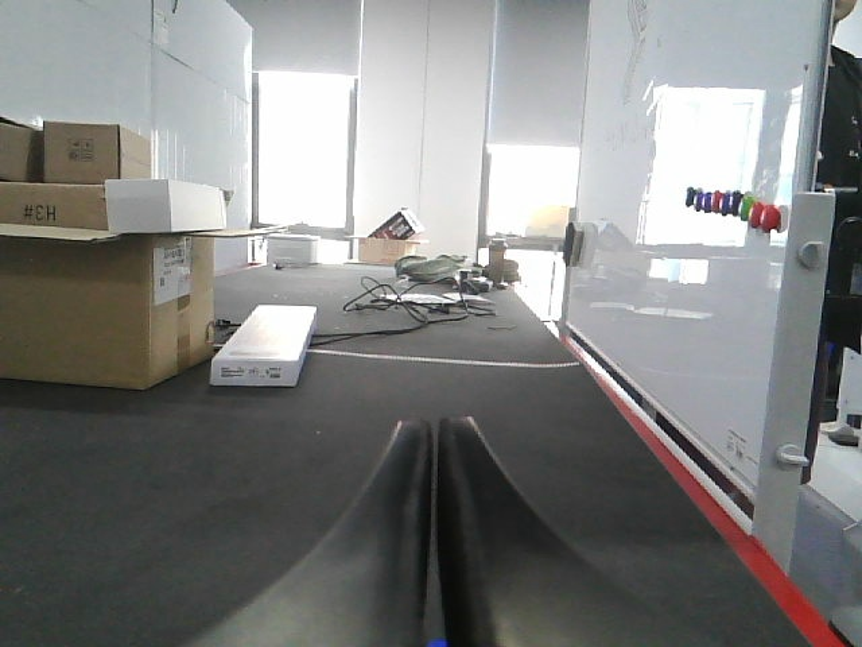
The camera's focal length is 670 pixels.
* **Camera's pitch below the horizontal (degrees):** 10
